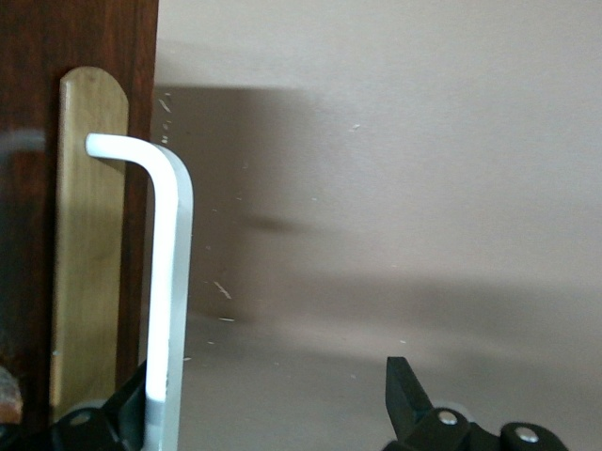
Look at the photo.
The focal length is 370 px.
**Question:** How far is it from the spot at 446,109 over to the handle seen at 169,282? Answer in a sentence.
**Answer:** A straight line from the spot at 446,109 to the handle seen at 169,282 would be 203 millimeters long.

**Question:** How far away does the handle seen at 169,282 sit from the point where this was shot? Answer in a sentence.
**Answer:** From the lens, the handle seen at 169,282 is about 107 millimeters away.

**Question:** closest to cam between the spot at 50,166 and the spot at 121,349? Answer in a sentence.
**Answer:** The nearer to the camera, of the spot at 50,166 and the spot at 121,349, is the spot at 50,166.

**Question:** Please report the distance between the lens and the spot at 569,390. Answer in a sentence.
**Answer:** The spot at 569,390 lies at roughly 232 millimeters from the camera.

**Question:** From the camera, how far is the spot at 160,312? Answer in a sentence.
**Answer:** The distance from the camera to the spot at 160,312 is 109 millimeters.

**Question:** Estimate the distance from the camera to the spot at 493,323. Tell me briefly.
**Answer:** The spot at 493,323 is at a depth of 237 millimeters.

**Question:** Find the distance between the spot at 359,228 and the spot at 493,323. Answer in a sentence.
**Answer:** The actual distance between the spot at 359,228 and the spot at 493,323 is close to 107 millimeters.

